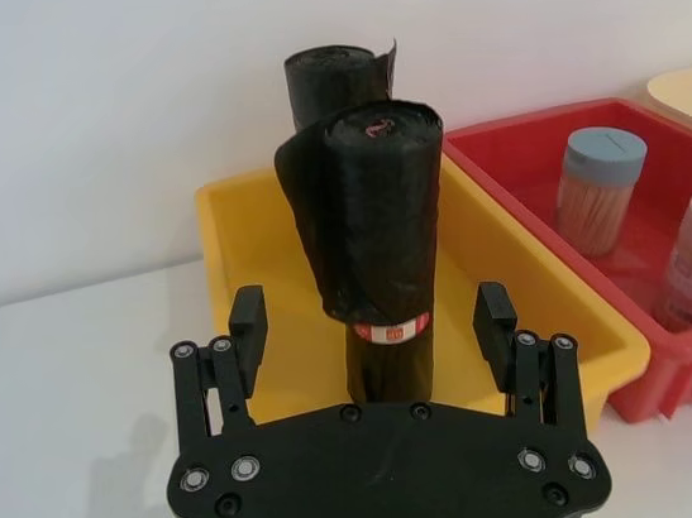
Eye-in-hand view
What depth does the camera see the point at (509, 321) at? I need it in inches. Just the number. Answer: 6.2
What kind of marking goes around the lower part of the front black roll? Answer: A red and white band
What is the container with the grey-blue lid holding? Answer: Toothpicks
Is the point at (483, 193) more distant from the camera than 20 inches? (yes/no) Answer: No
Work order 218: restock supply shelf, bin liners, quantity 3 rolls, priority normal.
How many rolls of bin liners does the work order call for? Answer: 3 rolls
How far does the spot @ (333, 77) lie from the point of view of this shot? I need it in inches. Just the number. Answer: 10.4
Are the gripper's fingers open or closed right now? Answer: The gripper is open, with its two fingers spread apart.
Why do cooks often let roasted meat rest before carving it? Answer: Resting helps the meat keep its juices when it is cut.
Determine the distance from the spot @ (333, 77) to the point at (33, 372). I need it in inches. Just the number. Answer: 10.5
